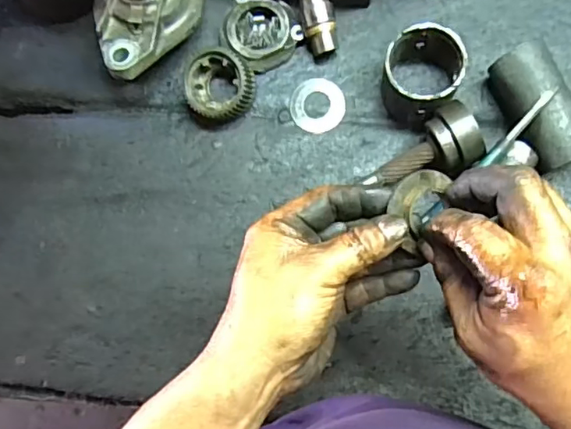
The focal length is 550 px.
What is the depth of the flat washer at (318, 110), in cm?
52.7
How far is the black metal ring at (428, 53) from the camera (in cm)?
49.0
